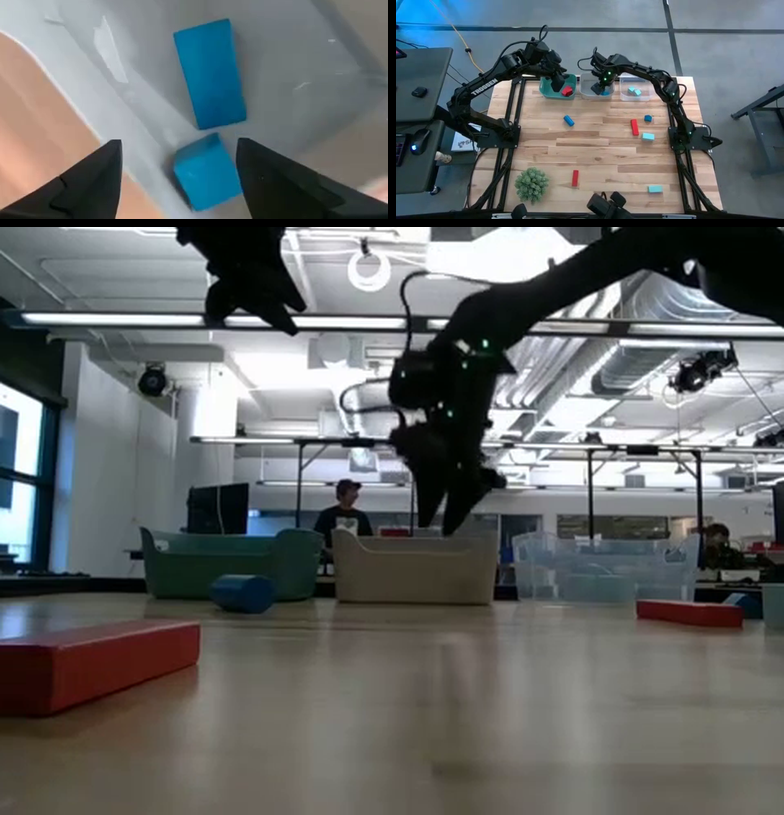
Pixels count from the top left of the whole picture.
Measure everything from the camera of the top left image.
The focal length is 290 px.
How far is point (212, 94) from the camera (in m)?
0.165
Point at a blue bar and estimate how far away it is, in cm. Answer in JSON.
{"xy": [210, 73], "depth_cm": 15.8}
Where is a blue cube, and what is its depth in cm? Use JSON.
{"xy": [206, 175], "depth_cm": 15.5}
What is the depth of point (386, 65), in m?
0.152
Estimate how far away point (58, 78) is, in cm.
19.4
